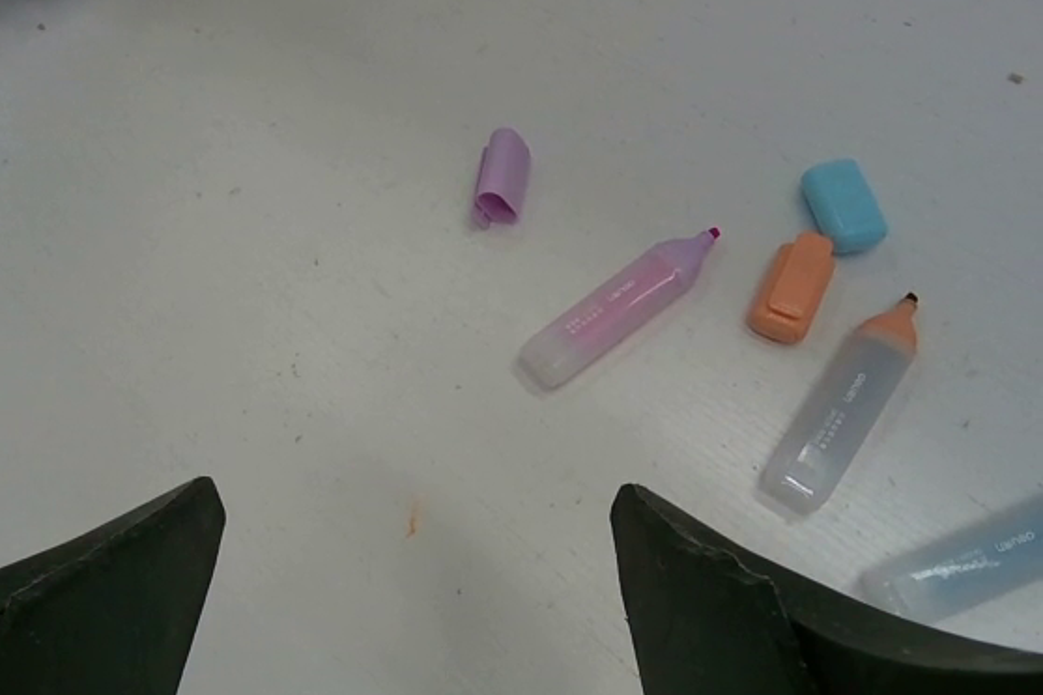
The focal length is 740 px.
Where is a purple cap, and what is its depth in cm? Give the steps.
Position in the image: (505, 167)
Opposite edges: (494, 221), (513, 129)
Size in pixels = √((513 - 494)² + (221 - 129)²) = 94 px
Actual size ≈ 4.3 cm
Distance from the camera = focal length × actual size / size in pixels = 740 × 4.3 / 94 = 33.9 cm
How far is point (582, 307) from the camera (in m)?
0.309
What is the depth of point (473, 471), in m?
0.298
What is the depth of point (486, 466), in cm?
29.8
